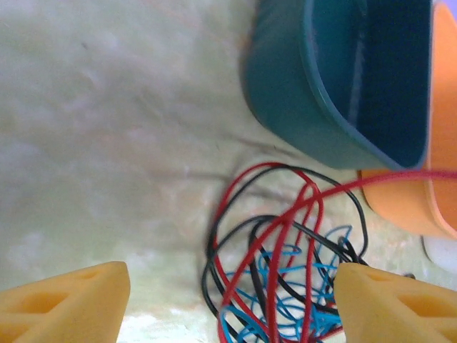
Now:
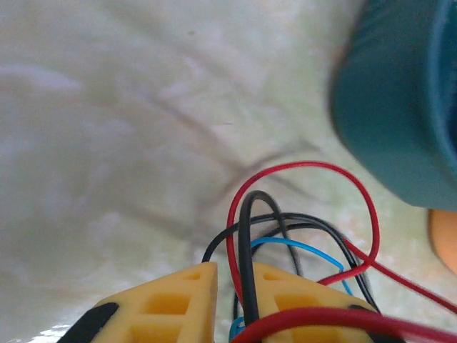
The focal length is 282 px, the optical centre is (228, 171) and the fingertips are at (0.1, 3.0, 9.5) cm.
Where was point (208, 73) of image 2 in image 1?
[112, 81]
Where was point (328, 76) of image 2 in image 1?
[237, 65]
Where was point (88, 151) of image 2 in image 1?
out of view
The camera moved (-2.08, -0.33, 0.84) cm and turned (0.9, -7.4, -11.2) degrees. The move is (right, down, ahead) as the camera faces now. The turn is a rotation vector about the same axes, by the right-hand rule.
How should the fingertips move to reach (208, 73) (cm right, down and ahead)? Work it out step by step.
Same point in image 1: (112, 81)
Lens distortion: small
With the camera's turn undone = (112, 81) rotated by (-0.9, 7.4, 11.2) degrees = (171, 73)
Disparity in x = 171 − 208 = -37 px
Pixels from centre = 171 − 228 = -57 px
Depth = (focal length × move right − pixels from centre × move ahead) ÷ disparity = (282 × (-2.08) − (-57) × 0.84) ÷ (-37) = (-586.56 − (-47.88)) ÷ (-37) = -538.68 ÷ (-37) = 14.6 cm
Right of the camera = (x − centre x) × depth ÷ focal length = (208 − 228) × 14.6 ÷ 282 = -1.0 cm
Down from the camera = (y − centre y) × depth ÷ focal length = (73 − 171) × 14.6 ÷ 282 = -5.1 cm
From the fingertips = (right, down, depth) − fingertips = (-1.0, -5.1, 14.6) − (0.1, 3.0, 9.5) = (-1.1, -8.1, 5.1) cm
If I closed now, would that point be between the fingertips? no
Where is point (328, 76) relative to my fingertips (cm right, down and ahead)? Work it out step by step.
Same point in image 1: (237, 65)
Lens distortion: small
With the camera's turn undone = (237, 65) rotated by (-0.9, 7.4, 11.2) degrees = (294, 76)
Disparity in x = 294 − 328 = -34 px
Pixels from centre = 294 − 228 = 66 px
Depth = (focal length × move right − pixels from centre × move ahead) ÷ disparity = (282 × (-2.08) − 66 × 0.84) ÷ (-34) = (-586.56 − 55.44) ÷ (-34) = -642 ÷ (-34) = 18.9 cm
Right of the camera = (x − centre x) × depth ÷ focal length = (328 − 228) × 18.9 ÷ 282 = 6.7 cm
Down from the camera = (y − centre y) × depth ÷ focal length = (76 − 171) × 18.9 ÷ 282 = -6.4 cm
From the fingertips = (right, down, depth) − fingertips = (6.7, -6.4, 18.9) − (0.1, 3.0, 9.5) = (6.6, -9.4, 9.4) cm
If I closed now, would that point be between the fingertips? no
